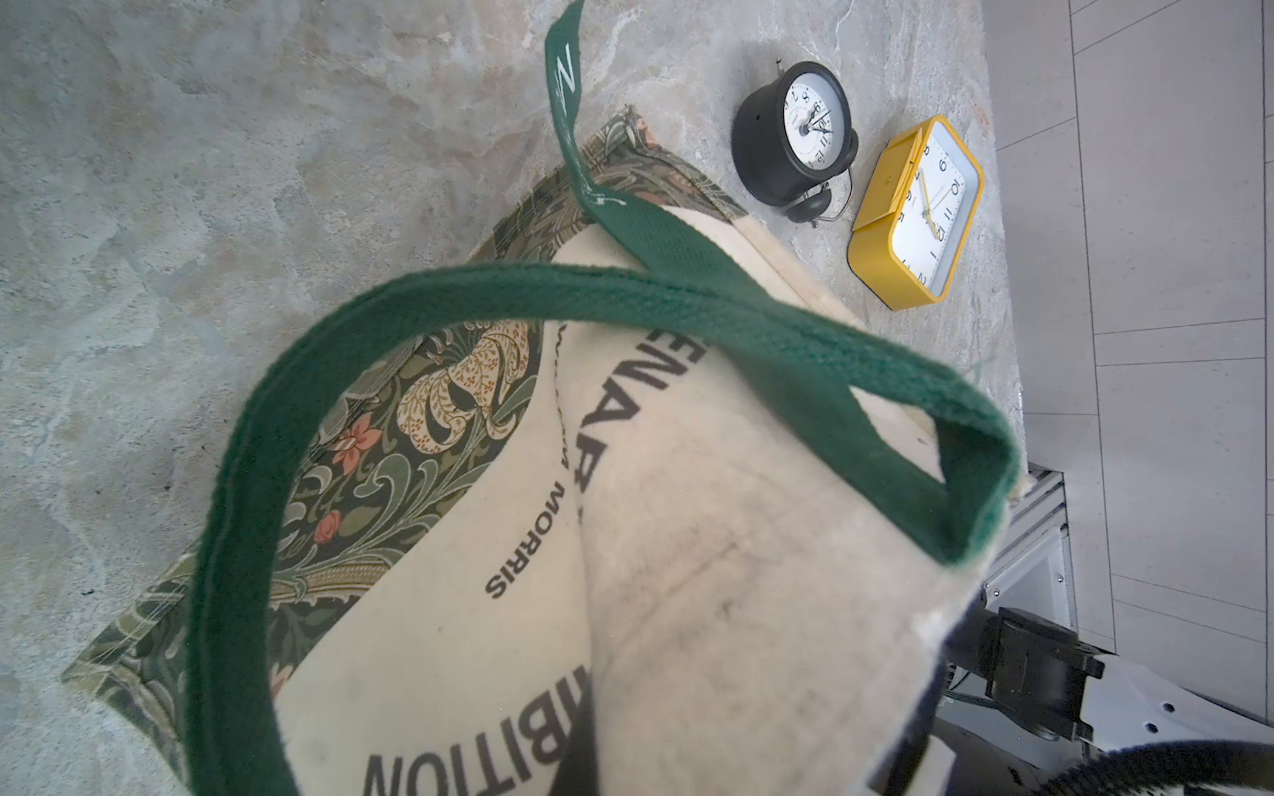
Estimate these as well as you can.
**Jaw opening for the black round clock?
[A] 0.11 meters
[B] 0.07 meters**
A

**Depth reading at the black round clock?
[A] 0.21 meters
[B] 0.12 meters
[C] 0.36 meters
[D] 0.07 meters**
C

